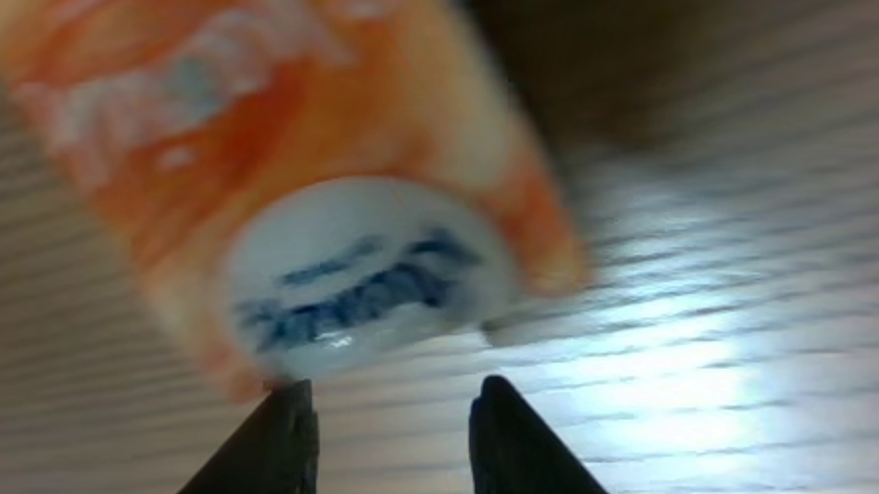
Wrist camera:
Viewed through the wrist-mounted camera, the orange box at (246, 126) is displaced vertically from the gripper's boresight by 4.6 cm up.
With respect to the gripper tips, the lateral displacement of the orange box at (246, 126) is 1.5 cm left.
